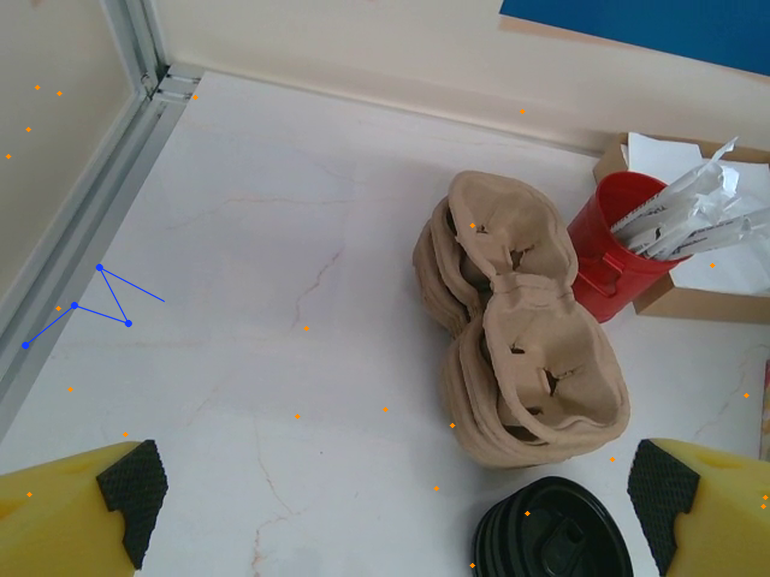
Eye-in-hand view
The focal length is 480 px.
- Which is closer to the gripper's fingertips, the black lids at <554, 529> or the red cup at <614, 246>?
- Given the black lids at <554, 529> and the red cup at <614, 246>, the closer one to the gripper is the black lids.
